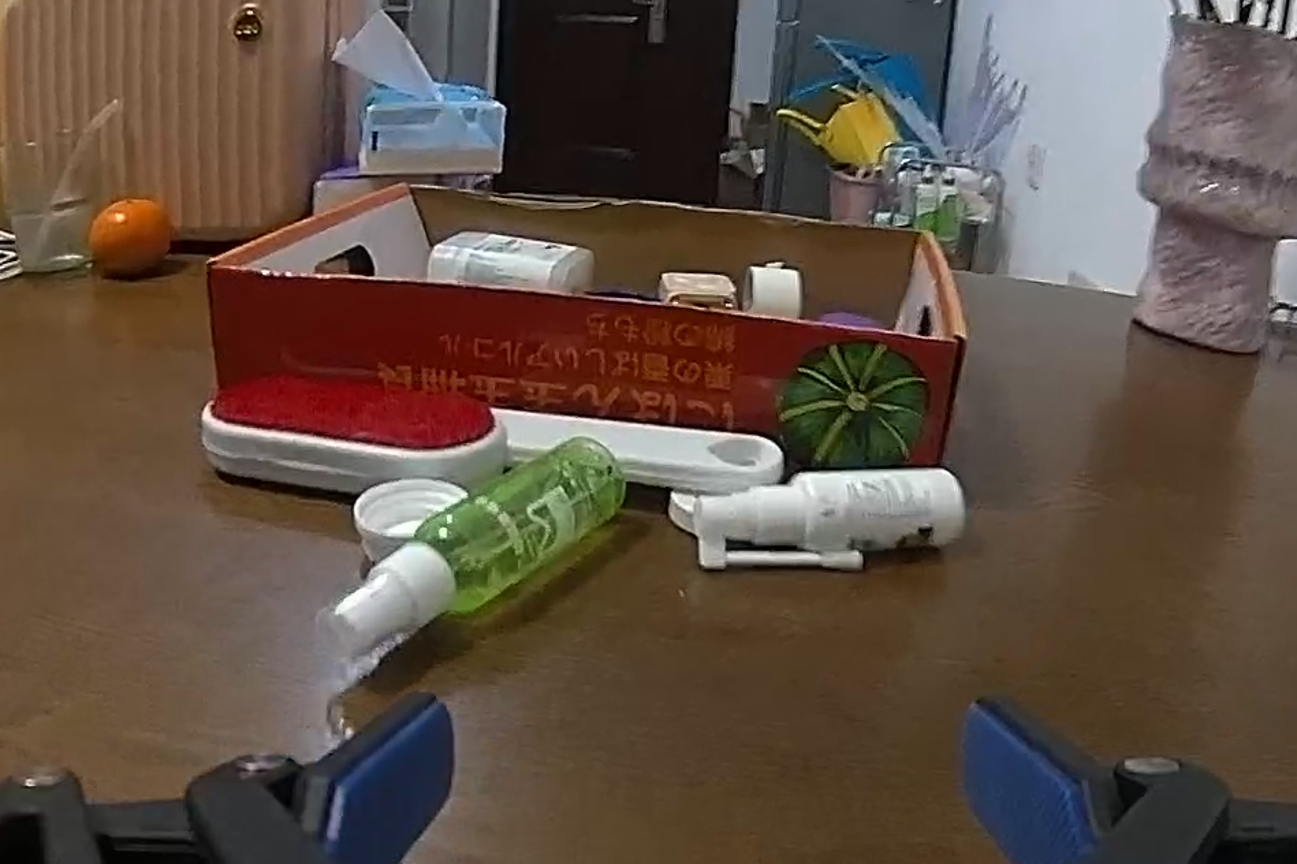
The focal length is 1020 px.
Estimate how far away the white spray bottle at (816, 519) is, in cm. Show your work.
Physical size ≈ 3.2 cm
Endpoints: (815, 473), (819, 567)
Apparent size = sqrt((819 - 815)^2 + (567 - 473)^2) = 94 px
Depth = focal length * physical size / apparent size = 1020 * 3.2 / 94 = 34.7 cm
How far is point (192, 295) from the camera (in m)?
0.603
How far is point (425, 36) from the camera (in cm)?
385.1
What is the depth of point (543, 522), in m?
0.316
